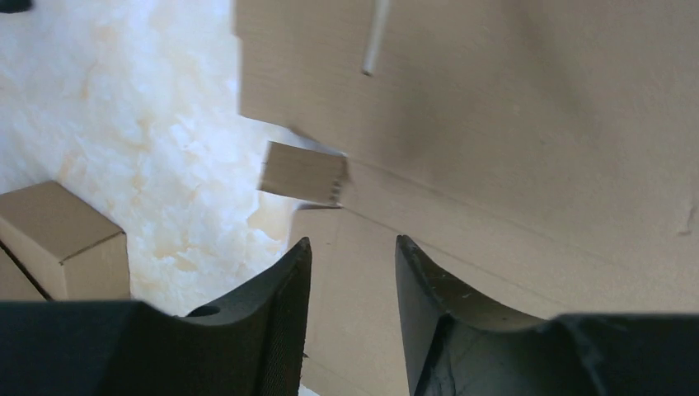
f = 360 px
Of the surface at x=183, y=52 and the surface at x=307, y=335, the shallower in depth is the surface at x=183, y=52.
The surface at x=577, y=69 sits 5.0 inches from the camera.
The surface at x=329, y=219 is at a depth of 8.0 inches.
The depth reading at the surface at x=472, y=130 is 6.0 inches.
